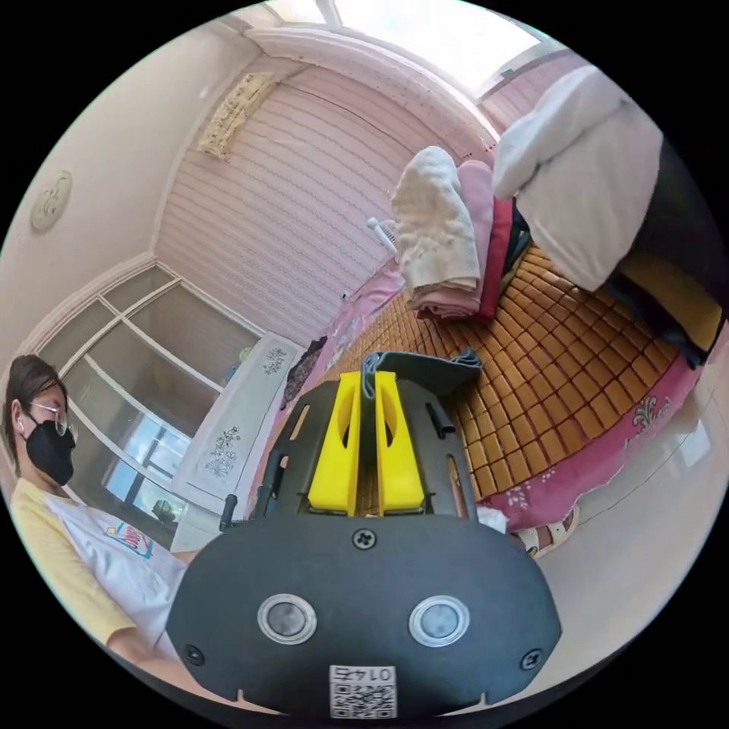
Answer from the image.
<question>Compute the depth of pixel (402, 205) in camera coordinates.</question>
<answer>About 399 mm.</answer>
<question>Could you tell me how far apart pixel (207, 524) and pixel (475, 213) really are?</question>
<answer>About 2116 mm.</answer>
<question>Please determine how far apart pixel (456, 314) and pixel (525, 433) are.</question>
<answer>About 233 mm.</answer>
